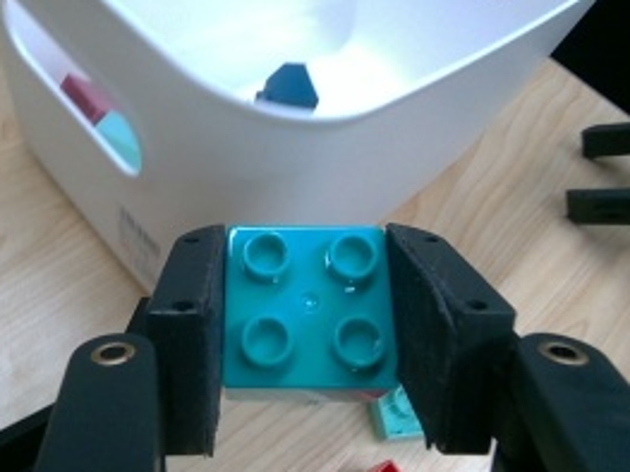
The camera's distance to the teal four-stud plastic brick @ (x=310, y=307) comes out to 9.9 cm.
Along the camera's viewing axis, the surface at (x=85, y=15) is 13.2 cm out.
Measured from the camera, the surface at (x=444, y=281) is 8.4 cm away.
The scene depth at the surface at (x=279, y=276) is 9.9 cm.
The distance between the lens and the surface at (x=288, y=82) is 30.2 cm.
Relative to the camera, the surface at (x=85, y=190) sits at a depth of 21.5 cm.
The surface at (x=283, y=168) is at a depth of 13.6 cm.
